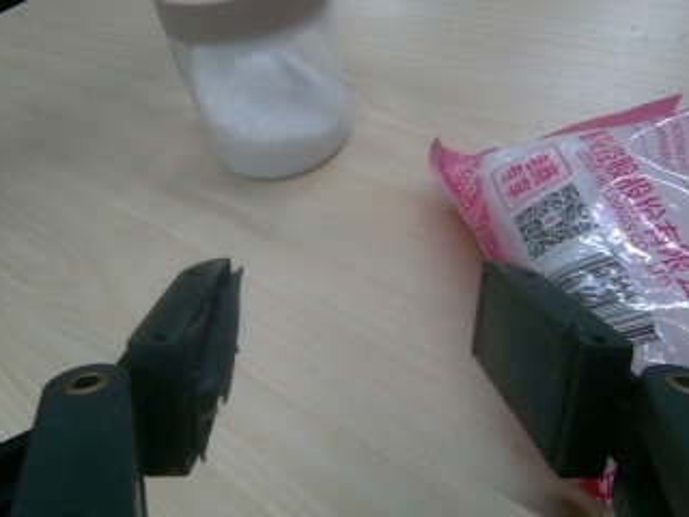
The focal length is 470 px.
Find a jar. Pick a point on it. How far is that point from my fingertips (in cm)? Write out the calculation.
Where the fingertips would meet: pixel (347, 294), depth ~ 11.2 cm
Jar: pixel (257, 50), depth ~ 19.2 cm
Forward = object depth - fingertip depth = 19.2 - 11.2 = 8.0 cm
Right of the fingertips ~ -3.1 cm
Down from the fingertips ~ -9.5 cm
Distance = sqrt(forward**2 + right**2 + down**2) = sqrt(8.0**2 + (-3.1)**2 + (-9.5)**2) = 12.8 cm
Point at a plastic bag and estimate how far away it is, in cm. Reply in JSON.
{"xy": [621, 203], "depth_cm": 13.5}
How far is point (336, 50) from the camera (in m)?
0.222
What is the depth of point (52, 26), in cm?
44.4
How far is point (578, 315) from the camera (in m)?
0.075
